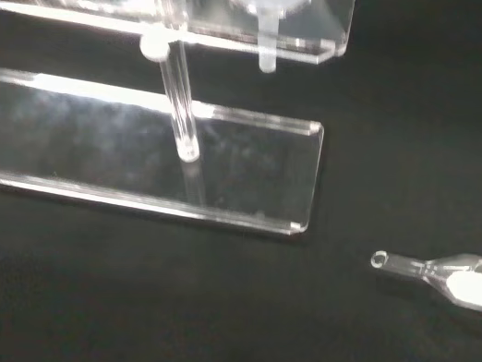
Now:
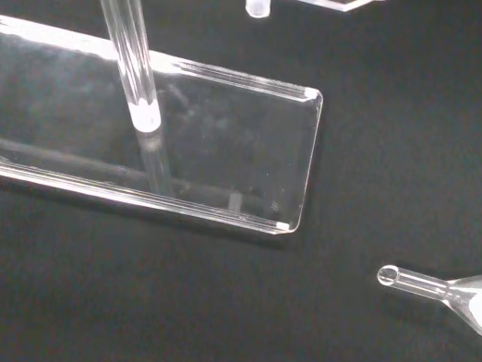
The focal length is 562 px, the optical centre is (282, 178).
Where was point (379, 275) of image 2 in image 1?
[372, 260]
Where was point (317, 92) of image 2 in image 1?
[319, 125]
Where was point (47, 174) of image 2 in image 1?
[114, 195]
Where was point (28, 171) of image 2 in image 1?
[102, 192]
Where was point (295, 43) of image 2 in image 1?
[301, 89]
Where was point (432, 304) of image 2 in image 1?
[415, 281]
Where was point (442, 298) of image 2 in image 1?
[422, 275]
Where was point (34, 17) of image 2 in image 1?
[102, 81]
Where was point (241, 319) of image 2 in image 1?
[265, 297]
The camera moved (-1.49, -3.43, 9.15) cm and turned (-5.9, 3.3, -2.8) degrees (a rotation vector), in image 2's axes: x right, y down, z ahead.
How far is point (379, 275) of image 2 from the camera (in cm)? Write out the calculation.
In image 1: (372, 260)
Lens distortion: small
With the camera's turn undone = (372, 260) rotated by (5.9, -3.3, 2.8) degrees = (336, 205)
Shift in y = 205 - 275 = -70 px
Pixels from centre = 205 - 178 = 27 px
Depth = (focal length * move down - pixels from centre * move ahead) / shift = (562 * (-3.43) - 27 * 9.15) / (-70) = (-1927.66 - 247.05) / (-70) = -2174.71 / (-70) = 31.1 cm
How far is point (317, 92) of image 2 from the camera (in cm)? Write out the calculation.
In image 1: (319, 125)
Lens distortion: small
With the camera's turn undone = (319, 125) rotated by (5.9, -3.3, 2.8) degrees = (291, 67)
Shift in x = 291 - 317 = -26 px
Pixels from centre = 291 - 282 = 9 px
Depth = (focal length * move right - pixels from centre * move ahead) / shift = (562 * (-1.49) - 9 * 9.15) / (-26) = (-837.38 - 82.35) / (-26) = -919.73 / (-26) = 35.4 cm
